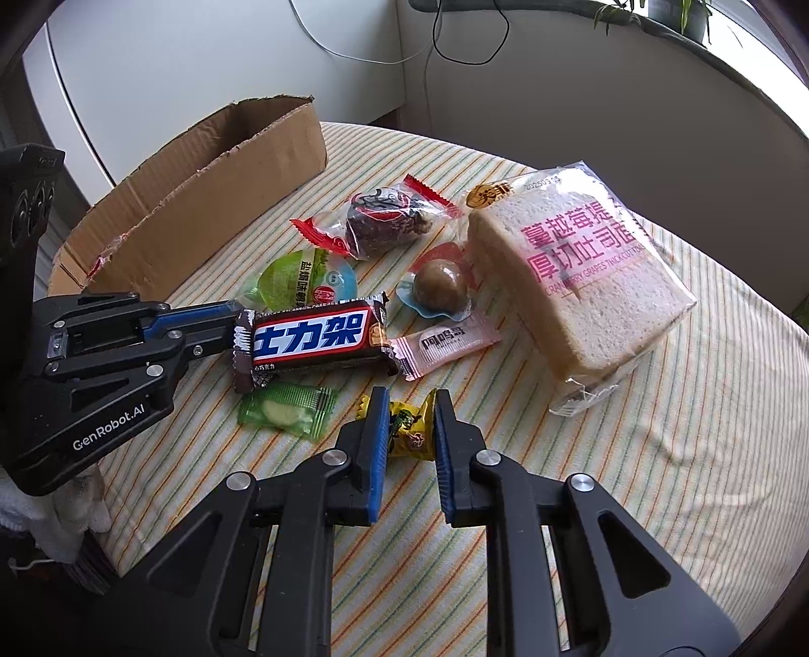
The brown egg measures 26 mm across.
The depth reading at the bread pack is 114 mm.
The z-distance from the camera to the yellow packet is 113 mm.
